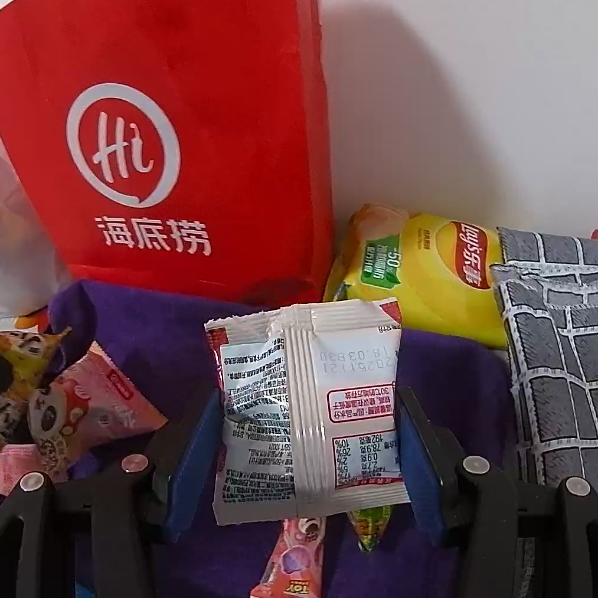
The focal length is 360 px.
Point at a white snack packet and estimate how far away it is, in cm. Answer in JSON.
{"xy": [306, 374], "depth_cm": 10.8}
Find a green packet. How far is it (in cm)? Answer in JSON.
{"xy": [372, 520], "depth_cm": 15.4}
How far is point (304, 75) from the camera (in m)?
0.133
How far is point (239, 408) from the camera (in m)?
0.108
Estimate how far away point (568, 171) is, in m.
0.253
